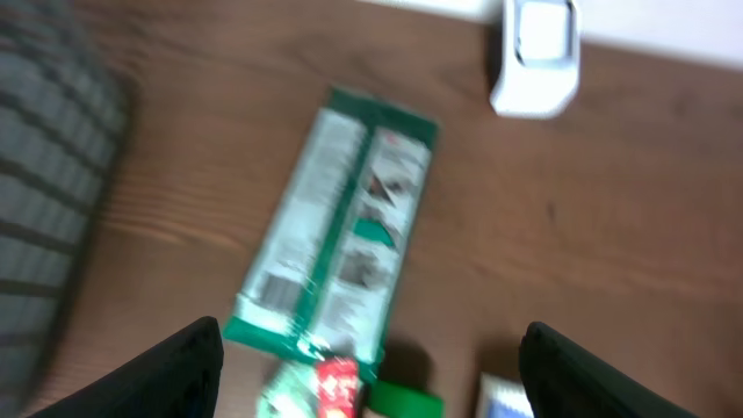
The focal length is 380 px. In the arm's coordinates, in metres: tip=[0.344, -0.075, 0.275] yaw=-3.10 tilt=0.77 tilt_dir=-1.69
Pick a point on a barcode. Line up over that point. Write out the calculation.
Barcode: pixel (282, 289)
Going straight down, the gripper lands at: (328, 330)
Gap right in the image ≈ -0.044 m
Gap up in the image ≈ 0.036 m
Image right, in the arm's axes = (cos(yaw), sin(yaw)) = (cos(-3.10), sin(-3.10)) = (-0.999, -0.042)
Image up, in the arm's axes = (-sin(yaw), cos(yaw)) = (0.042, -0.999)
Move = gap right × image right + gap up × image up = -0.044 × (-0.999, -0.042) + 0.036 × (0.042, -0.999) = (0.045, -0.034) m
Target = tip + move = (0.344, -0.075) + (0.045, -0.034) = (0.389, -0.109) m
Length of the move = √(0.045² + (-0.034)²) = 0.056 m
Lined up before moving (within 0.02 m)? 0.056 ≥ 0.02, so no
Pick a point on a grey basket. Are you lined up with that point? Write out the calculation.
Grey basket: pixel (63, 100)
Going straight down, the gripper lands at: (328, 330)
Gap right in the image ≈ -0.207 m
Gap up in the image ≈ 0.162 m
Image right, in the arm's axes = (cos(yaw), sin(yaw)) = (cos(-3.10), sin(-3.10)) = (-0.999, -0.042)
Image up, in the arm's axes = (-sin(yaw), cos(yaw)) = (0.042, -0.999)
Move = gap right × image right + gap up × image up = -0.207 × (-0.999, -0.042) + 0.162 × (0.042, -0.999) = (0.214, -0.153) m
Target = tip + move = (0.344, -0.075) + (0.214, -0.153) = (0.558, -0.228) m
Length of the move = √(0.214² + (-0.153)²) = 0.263 m
Lined up (within 0.02 m)? 0.263 ≥ 0.02, so no
